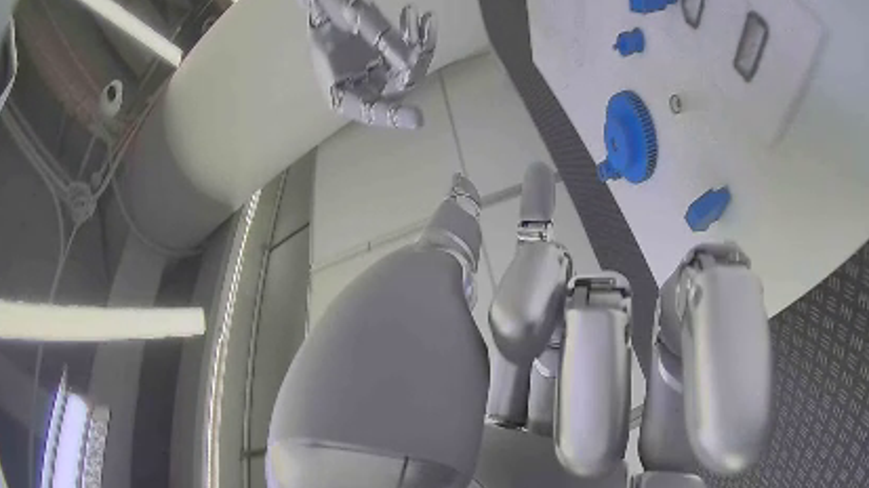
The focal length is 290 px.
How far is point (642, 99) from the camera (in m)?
0.18
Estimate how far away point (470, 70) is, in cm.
138.3
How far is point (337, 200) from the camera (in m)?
1.34
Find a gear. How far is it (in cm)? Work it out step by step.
Location: (632, 137)
Edges: (625, 178), (637, 95)
Span in pixels = sqrt((637 - 625)**2 + (178 - 95)**2) = 84 px
Real span ~ 5.3 cm
Distance from the camera = focal length * real span / span in pixels = 290 * 5.3 / 84 = 18.3 cm
